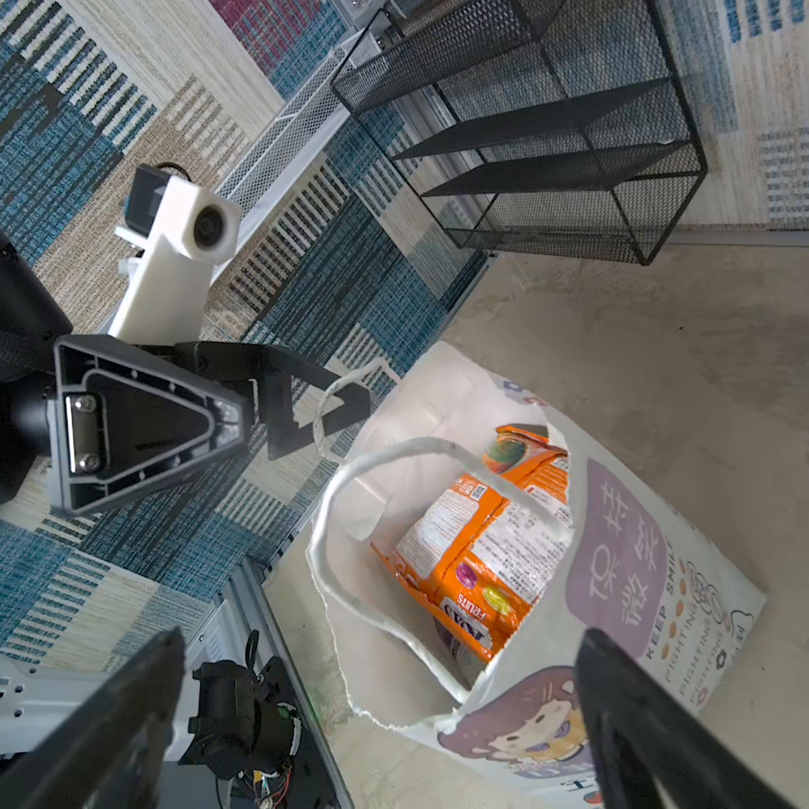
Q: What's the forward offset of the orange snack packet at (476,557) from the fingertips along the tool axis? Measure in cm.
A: about 15.3 cm
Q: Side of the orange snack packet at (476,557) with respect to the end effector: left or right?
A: right
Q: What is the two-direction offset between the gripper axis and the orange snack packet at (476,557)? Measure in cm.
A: right: 6.6 cm / down: 12.7 cm
